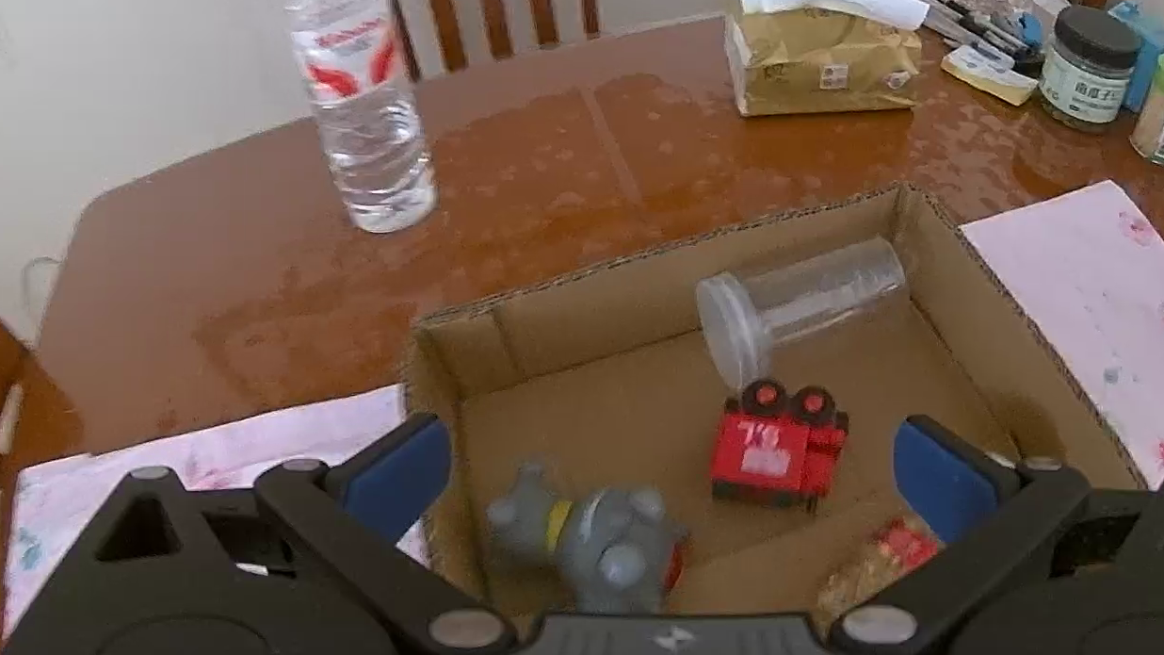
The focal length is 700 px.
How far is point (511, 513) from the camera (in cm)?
23.2
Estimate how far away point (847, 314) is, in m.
0.307
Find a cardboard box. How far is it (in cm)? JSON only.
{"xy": [589, 368], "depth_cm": 33.4}
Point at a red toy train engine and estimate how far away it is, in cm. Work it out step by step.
Pixel: (777, 449)
Opposite edges: (770, 505), (788, 393)
Apparent size = sqrt((788 - 770)^2 + (505 - 393)^2) = 113 px
Actual size: about 4.7 cm
Depth = focal length * actual size / apparent size = 700 * 4.7 / 113 = 29.1 cm
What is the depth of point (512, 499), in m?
0.236
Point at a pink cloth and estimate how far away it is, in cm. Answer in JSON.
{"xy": [1154, 352], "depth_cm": 33.1}
